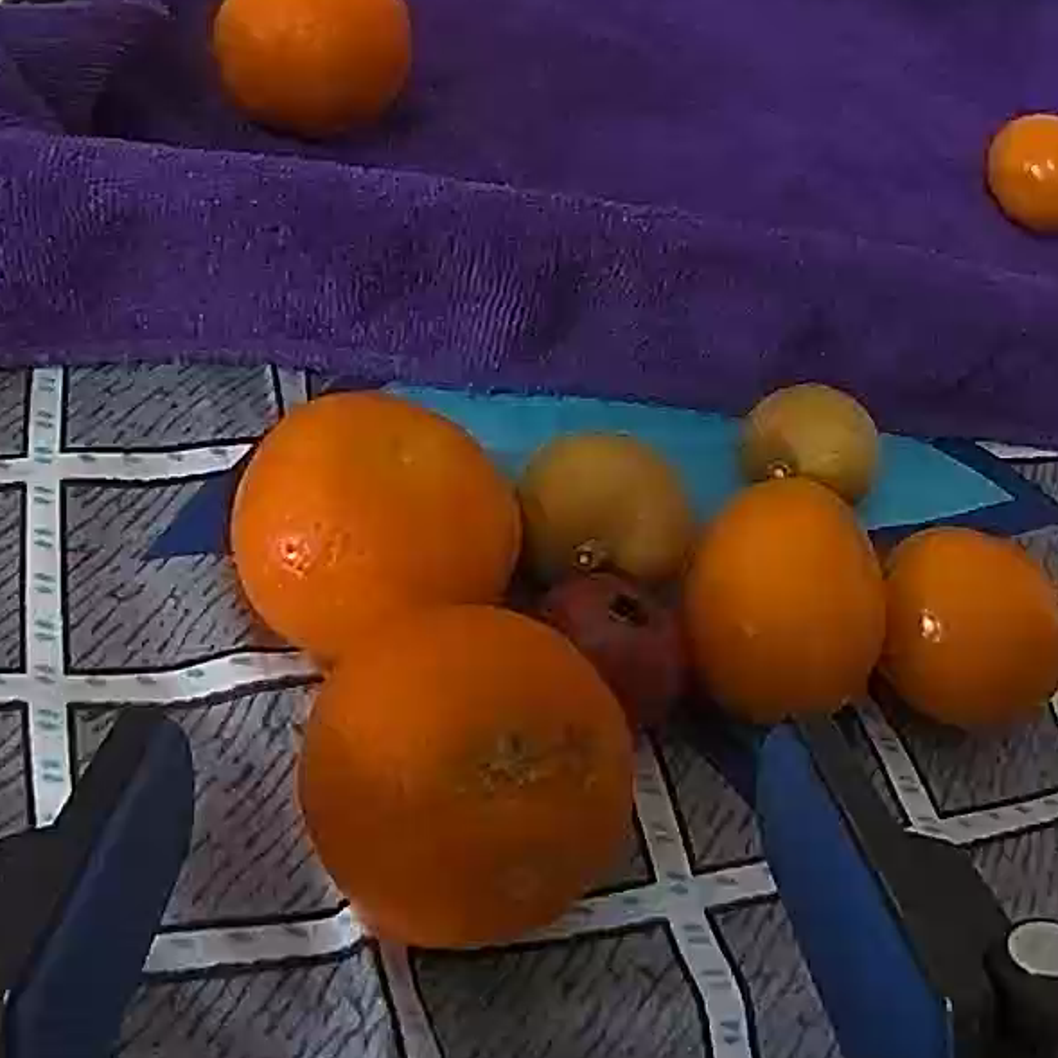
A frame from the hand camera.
Operator: How wide does the hand have to open to take the large orange @ (469, 775)? Tell me briefly.
Robot: Close to 0.038 m.
Operator: Give me the depth of the large orange @ (469, 775). Tell me briefly.
Robot: I'd say 0.113 m.
